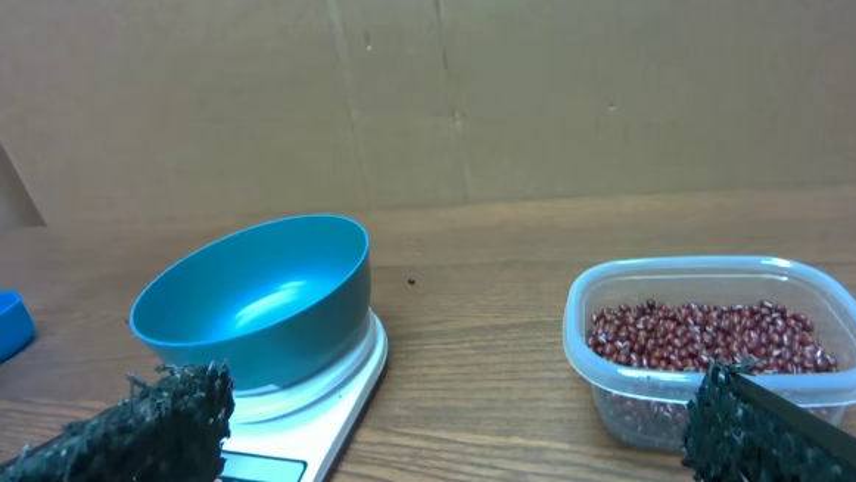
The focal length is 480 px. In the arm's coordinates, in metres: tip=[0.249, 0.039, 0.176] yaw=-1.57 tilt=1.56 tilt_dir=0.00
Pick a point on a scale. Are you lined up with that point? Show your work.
Scale: pixel (292, 422)
Where the gripper would land, going straight down: below the image
Gap right in the image ≈ -0.142 m
Gap up in the image ≈ 0.153 m
Image right, in the arm's axes = (cos(yaw), sin(yaw)) = (cos(-1.57), sin(-1.57)) = (0.001, -1.000)
Image up, in the arm's axes = (-sin(yaw), cos(yaw)) = (1.000, 0.001)
Move = gap right × image right + gap up × image up = -0.142 × (0.001, -1.000) + 0.153 × (1.000, 0.001) = (0.153, 0.142) m
Target = tip + move = (0.249, 0.039) + (0.153, 0.142) = (0.402, 0.181) m
Length of the move = √(0.153² + 0.142²) = 0.209 m
Lined up (within 0.02 m)? 0.209 ≥ 0.02, so no
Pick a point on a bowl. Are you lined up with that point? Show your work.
Bowl: pixel (257, 304)
Where the gripper would land, going straight down: below the image
Gap right in the image ≈ -0.205 m
Gap up in the image ≈ 0.264 m
Image right, in the arm's axes = (cos(yaw), sin(yaw)) = (cos(-1.57), sin(-1.57)) = (0.001, -1.000)
Image up, in the arm's axes = (-sin(yaw), cos(yaw)) = (1.000, 0.001)
Move = gap right × image right + gap up × image up = -0.205 × (0.001, -1.000) + 0.264 × (1.000, 0.001) = (0.264, 0.205) m
Target = tip + move = (0.249, 0.039) + (0.264, 0.205) = (0.513, 0.244) m
Length of the move = √(0.264² + 0.205²) = 0.334 m
Lined up (within 0.02 m)? 0.334 ≥ 0.02, so no
